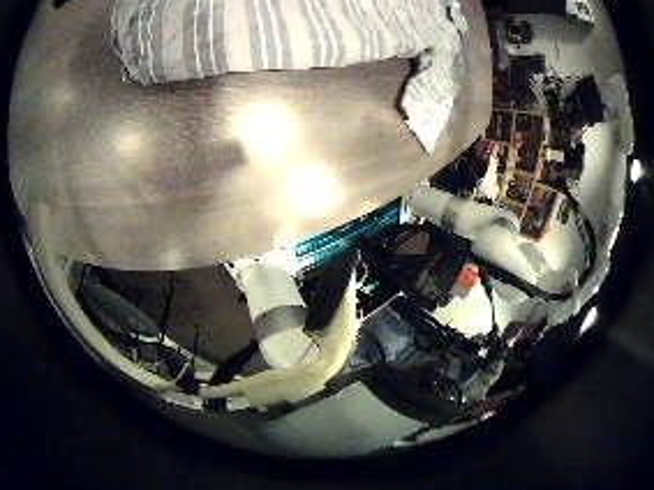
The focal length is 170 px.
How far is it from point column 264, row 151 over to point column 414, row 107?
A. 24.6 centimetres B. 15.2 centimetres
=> A
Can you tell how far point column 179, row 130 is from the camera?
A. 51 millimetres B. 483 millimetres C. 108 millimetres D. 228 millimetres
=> C
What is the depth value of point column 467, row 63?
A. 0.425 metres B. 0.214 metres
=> B
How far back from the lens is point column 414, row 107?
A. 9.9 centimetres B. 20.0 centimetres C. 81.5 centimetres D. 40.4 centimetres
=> B
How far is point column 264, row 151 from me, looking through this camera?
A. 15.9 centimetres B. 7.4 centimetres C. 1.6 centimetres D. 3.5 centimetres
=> A
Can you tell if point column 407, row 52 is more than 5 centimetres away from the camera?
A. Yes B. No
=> A
